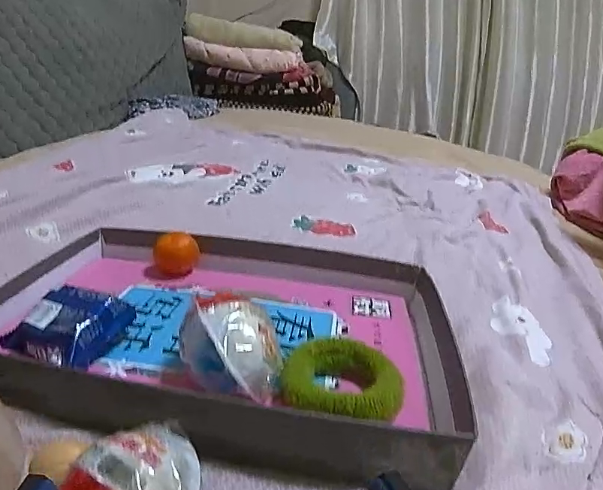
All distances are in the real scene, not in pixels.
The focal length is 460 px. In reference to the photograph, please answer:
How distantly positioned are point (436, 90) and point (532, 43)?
72.4 cm

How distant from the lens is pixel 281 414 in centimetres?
18.6

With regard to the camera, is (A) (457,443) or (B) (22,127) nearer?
(A) (457,443)

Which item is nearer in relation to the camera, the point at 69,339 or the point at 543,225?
the point at 69,339

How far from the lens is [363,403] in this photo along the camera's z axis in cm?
20.3

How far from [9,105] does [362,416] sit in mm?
1068

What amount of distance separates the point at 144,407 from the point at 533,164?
9.701 feet

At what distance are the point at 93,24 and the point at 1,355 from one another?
135.2 centimetres

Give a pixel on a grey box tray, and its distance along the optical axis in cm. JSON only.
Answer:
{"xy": [206, 424], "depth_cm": 19.2}

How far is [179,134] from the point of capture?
0.987 m

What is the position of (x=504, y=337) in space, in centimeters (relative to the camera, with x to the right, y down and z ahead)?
(17.0, 6.7, 35.1)

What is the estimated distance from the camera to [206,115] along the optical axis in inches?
61.81

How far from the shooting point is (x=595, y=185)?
842 mm

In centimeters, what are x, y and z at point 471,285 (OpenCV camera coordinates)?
(17.5, 3.4, 45.1)

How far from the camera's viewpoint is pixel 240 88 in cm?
196.4

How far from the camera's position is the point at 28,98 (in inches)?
37.81

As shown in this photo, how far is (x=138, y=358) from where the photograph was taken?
0.852 ft

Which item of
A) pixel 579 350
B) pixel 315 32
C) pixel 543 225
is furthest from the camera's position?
pixel 315 32
